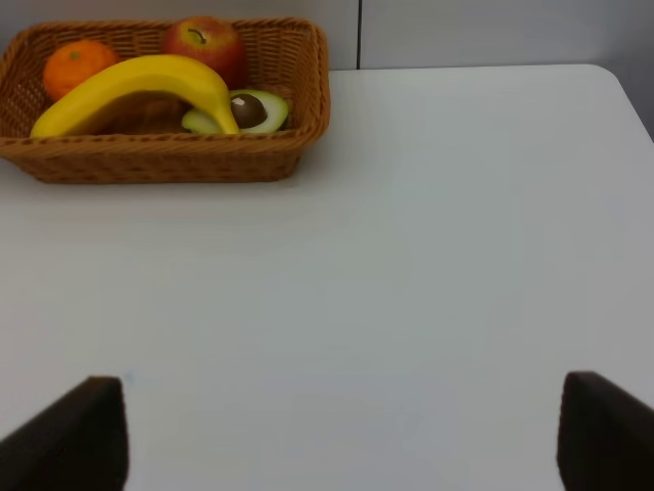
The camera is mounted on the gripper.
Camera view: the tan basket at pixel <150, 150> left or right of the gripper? left
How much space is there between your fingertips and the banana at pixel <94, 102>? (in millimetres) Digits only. 444
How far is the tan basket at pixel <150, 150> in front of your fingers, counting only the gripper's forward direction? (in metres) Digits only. 0.343
